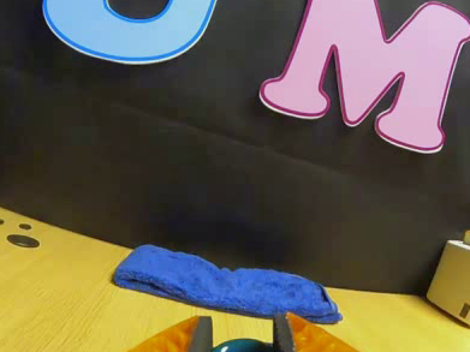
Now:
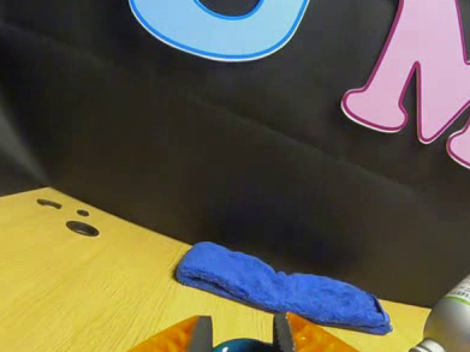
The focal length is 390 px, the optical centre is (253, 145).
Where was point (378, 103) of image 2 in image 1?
[297, 91]
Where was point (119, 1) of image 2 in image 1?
[35, 15]
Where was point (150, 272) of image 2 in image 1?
[89, 277]
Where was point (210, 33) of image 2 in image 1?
[124, 37]
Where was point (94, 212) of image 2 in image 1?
[36, 224]
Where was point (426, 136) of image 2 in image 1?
[351, 119]
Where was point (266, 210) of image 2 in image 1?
[199, 208]
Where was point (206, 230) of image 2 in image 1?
[144, 233]
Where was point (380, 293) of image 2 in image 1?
[327, 282]
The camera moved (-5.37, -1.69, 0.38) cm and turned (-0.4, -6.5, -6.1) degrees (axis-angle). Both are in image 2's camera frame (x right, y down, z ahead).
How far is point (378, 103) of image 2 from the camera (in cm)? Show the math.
In image 1: (297, 91)
Lens distortion: too large to triangulate
Depth ≈ 64.8 cm
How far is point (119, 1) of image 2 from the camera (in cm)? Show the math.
In image 1: (35, 15)
Lens distortion: too large to triangulate
Depth ≈ 61.8 cm
